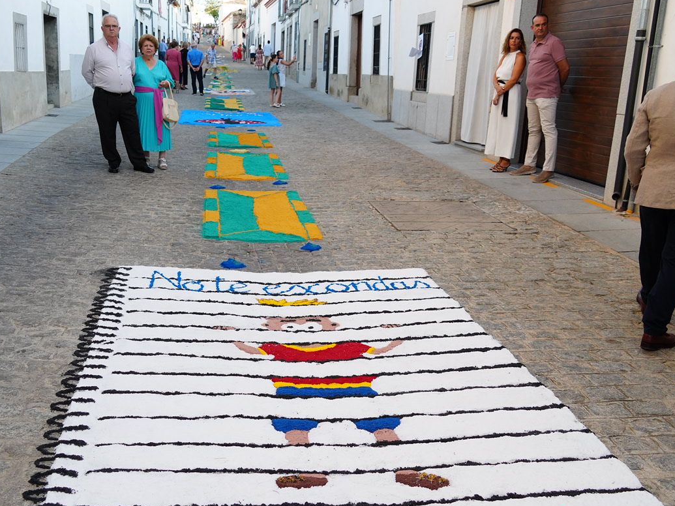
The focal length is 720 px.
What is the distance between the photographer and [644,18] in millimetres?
7284

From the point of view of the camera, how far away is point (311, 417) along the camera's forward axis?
10.3 ft

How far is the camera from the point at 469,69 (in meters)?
12.1

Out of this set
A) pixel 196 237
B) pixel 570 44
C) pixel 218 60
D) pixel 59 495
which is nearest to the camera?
pixel 59 495

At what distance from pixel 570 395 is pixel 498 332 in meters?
0.83

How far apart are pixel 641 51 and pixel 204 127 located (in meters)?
8.82

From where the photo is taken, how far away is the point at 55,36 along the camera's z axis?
1572 centimetres

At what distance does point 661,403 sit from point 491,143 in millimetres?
7436

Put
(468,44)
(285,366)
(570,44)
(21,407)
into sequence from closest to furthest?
(21,407) → (285,366) → (570,44) → (468,44)

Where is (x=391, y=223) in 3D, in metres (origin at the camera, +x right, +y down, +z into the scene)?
(0.50, -0.27, 6.87)

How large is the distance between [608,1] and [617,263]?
3.93 metres

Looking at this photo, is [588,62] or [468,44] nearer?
[588,62]

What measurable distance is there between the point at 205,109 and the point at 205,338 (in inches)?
580

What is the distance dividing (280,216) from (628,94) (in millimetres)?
3722

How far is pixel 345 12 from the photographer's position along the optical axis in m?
23.6

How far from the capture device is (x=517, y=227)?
6965 millimetres

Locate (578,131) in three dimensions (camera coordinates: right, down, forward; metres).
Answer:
(2.97, -1.50, 9.22)

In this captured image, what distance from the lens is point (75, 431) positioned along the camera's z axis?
2886mm

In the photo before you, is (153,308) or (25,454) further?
(153,308)

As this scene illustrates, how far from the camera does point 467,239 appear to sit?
6.44 metres

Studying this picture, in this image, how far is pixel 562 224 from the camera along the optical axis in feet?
23.3

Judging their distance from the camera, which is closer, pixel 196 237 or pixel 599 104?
pixel 196 237

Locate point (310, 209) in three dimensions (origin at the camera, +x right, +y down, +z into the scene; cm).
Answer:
(-29, -44, 735)
